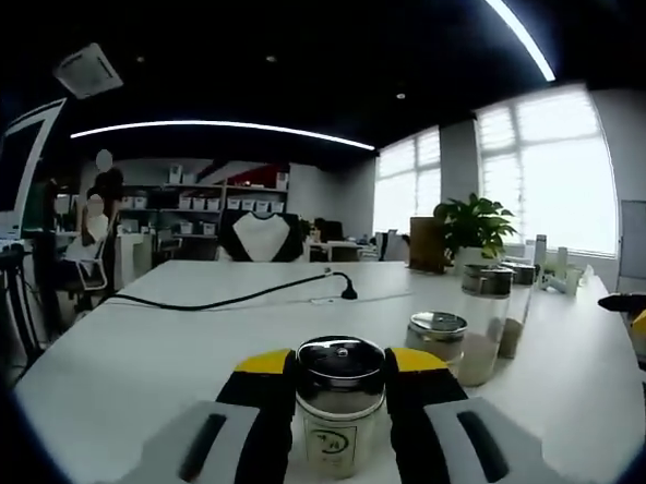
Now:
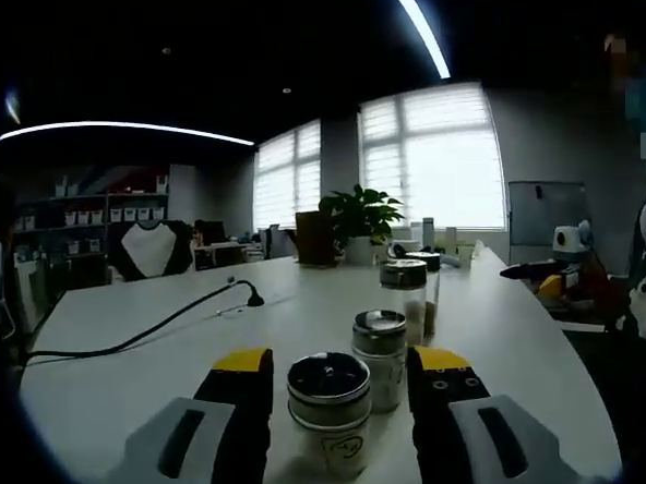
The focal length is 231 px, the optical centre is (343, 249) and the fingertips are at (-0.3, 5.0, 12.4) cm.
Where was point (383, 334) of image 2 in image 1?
[437, 337]
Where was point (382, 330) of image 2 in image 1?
[436, 333]
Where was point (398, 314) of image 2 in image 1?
[458, 318]
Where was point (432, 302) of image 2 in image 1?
[518, 321]
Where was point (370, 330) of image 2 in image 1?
[423, 331]
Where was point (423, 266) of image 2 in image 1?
[509, 274]
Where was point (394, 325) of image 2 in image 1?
[451, 329]
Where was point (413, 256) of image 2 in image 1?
[507, 265]
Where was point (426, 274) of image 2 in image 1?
[510, 283]
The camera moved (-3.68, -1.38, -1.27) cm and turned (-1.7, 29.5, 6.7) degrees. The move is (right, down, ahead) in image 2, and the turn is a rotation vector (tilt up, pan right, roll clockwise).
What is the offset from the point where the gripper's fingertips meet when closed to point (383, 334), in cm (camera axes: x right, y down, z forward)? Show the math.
Match in image 1: (437, 337)
Lens distortion: too large to triangulate
Estimated depth ≈ 16.1 cm
Right of the camera ≈ 3.0 cm
Down from the camera ≈ 6.3 cm
From the fingertips = (right, down, depth) - fingertips = (3.0, 6.3, 16.1) - (-0.3, 5.0, 12.4) = (3.3, 1.3, 3.7) cm
Would the fingertips close on that exact spot? no
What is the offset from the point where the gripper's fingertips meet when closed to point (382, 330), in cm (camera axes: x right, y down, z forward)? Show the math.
Match in image 1: (436, 333)
Lens distortion: too large to triangulate
Estimated depth ≈ 16.1 cm
Right of the camera ≈ 2.9 cm
Down from the camera ≈ 6.0 cm
From the fingertips = (right, down, depth) - fingertips = (2.9, 6.0, 16.1) - (-0.3, 5.0, 12.4) = (3.2, 1.0, 3.7) cm
Would the fingertips close on that exact spot? no
